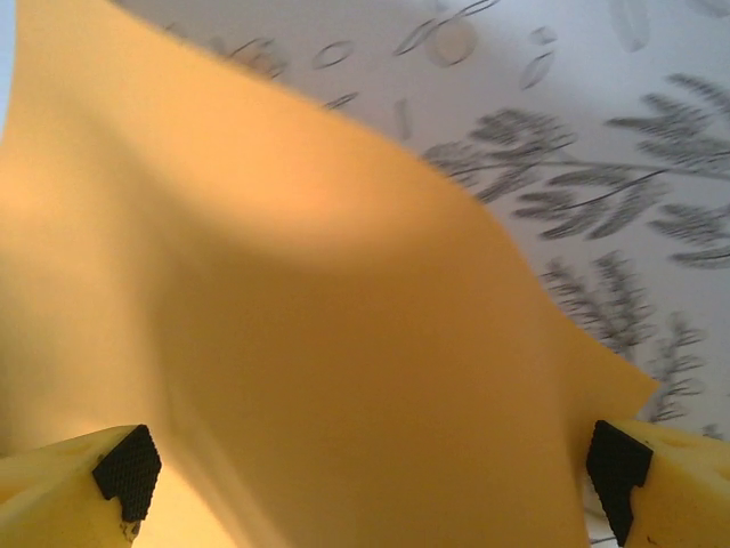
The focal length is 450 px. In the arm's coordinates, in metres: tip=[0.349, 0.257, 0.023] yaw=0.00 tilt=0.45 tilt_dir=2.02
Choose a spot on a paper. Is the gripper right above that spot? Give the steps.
Paper: pixel (240, 274)
Where the gripper would land: (381, 427)
Offset right in the picture ≈ -0.033 m
Offset up in the picture ≈ 0.036 m
Picture right, in the arm's axes = (cos(yaw), sin(yaw)) = (cos(0.00), sin(0.00)) = (1.000, 0.000)
Picture up, in the arm's axes = (-sin(yaw), cos(yaw)) = (0.000, 1.000)
Move = offset right × picture right + offset up × picture up = -0.033 × (1.000, 0.000) + 0.036 × (0.000, 1.000) = (-0.033, 0.036) m
Goal = tip + move = (0.349, 0.257) + (-0.033, 0.036) = (0.316, 0.293) m
Length of the move = √((-0.033)² + 0.036²) = 0.049 m
Lined up (within 0.02 m)? 0.049 ≥ 0.02, so no
